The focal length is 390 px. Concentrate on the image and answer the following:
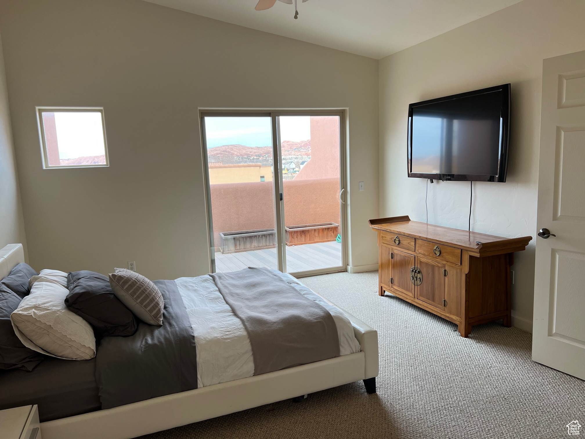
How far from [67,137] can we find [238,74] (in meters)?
1.85

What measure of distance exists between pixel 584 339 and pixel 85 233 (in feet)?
13.8

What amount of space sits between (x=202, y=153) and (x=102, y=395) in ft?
9.61

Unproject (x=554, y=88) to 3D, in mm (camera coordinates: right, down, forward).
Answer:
(1677, -835, 2508)

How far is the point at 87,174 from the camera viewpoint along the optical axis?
12.7 feet

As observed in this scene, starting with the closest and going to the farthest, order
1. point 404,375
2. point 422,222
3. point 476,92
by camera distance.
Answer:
point 404,375 < point 476,92 < point 422,222

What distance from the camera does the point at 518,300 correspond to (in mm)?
3367

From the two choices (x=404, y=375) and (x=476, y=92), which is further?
(x=476, y=92)

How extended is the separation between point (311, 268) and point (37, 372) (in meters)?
3.49

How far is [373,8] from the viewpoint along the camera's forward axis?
11.4 ft

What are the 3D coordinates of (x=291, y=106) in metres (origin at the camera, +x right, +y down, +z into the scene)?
(-0.01, -1.31, 4.56)

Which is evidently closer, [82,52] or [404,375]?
[404,375]

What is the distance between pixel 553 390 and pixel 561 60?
2.06 meters

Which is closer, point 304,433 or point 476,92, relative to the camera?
point 304,433

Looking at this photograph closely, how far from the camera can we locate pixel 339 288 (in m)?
4.52

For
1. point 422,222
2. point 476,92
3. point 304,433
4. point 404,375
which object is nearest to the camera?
point 304,433

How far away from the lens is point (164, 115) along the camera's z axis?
4.07m

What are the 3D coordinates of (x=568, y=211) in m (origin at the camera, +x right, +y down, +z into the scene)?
(1.77, -0.05, 2.52)

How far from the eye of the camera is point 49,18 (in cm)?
361

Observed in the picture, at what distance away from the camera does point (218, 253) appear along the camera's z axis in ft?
15.1

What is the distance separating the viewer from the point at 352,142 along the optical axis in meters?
4.91

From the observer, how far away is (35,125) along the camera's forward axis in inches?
144

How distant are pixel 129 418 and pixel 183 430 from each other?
0.37 m
